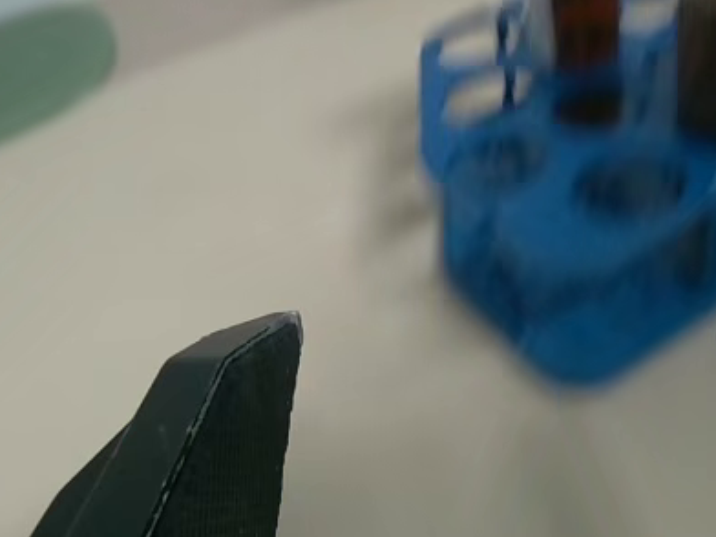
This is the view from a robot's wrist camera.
### Quick sanity check: the surface at <148, 481> more than 4 centimeters out from the camera? Yes or no?
yes

### Quick sanity check: the surface at <512, 517> more than 20 centimeters out from the camera? Yes or no?
no

### Quick sanity check: the surface at <364, 289> more than 40 centimeters out from the camera? Yes or no?
no

### Quick sanity check: the surface at <411, 311> more than 40 centimeters out from the camera? Yes or no?
no

### Quick sanity check: the surface at <532, 119> more than 40 centimeters out from the camera? Yes or no?
no

### Quick sanity check: the surface at <477, 417> more than 10 centimeters out from the camera? Yes or no?
yes

### Straight-line distance, the surface at <512, 517> to the surface at <148, 481>?
11.6 centimeters

